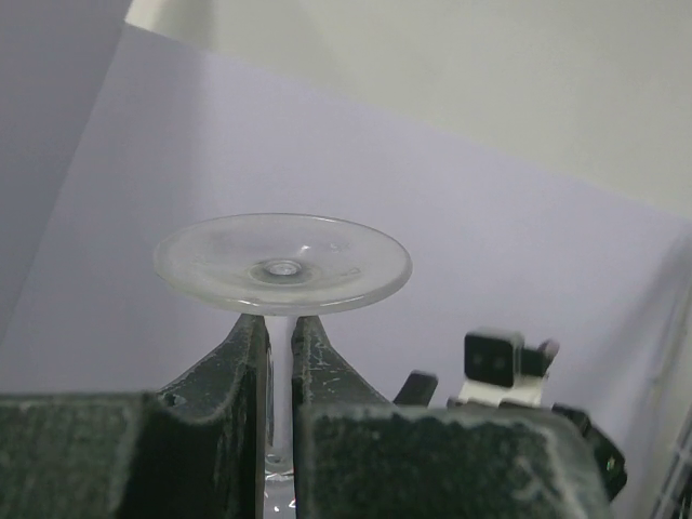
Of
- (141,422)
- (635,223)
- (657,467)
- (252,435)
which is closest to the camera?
(141,422)

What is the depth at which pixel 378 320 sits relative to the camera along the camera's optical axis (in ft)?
2.352

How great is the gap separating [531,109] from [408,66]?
21.6cm

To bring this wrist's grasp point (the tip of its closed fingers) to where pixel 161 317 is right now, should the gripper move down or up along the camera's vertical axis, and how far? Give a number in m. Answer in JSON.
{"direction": "down", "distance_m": 0.076}

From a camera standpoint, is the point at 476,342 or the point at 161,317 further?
the point at 161,317

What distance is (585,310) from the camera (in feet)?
2.370

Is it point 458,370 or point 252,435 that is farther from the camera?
point 458,370

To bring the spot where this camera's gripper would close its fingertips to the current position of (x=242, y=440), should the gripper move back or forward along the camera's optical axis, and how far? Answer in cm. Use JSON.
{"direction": "back", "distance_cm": 9.3}

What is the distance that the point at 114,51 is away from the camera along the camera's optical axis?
78.9 centimetres

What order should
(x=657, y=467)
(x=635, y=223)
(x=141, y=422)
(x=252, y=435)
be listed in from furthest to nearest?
(x=635, y=223)
(x=657, y=467)
(x=252, y=435)
(x=141, y=422)

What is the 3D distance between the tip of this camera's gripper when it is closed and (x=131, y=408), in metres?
0.115

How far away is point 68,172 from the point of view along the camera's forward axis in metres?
0.783

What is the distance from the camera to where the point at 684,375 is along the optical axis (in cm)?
70.9

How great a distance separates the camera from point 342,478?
0.031 metres

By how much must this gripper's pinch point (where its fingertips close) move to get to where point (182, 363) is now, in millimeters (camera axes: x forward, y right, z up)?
(578, -244, -149)

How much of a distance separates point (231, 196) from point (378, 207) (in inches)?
9.44

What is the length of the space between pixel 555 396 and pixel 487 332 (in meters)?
0.396

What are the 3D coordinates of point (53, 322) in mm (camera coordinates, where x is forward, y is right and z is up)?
(765, -508, -110)

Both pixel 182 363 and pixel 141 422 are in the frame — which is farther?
pixel 182 363

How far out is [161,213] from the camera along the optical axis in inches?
29.90

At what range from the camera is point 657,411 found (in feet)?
2.300

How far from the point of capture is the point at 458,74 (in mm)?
805

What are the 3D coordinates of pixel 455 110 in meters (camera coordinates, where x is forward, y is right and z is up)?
(0.798, 0.181, 0.248)

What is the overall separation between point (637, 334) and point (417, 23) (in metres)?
0.609

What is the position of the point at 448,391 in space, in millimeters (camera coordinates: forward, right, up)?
(701, 149, -195)

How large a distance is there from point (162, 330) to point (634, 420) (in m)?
0.720

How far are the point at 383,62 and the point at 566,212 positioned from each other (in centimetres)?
38.8
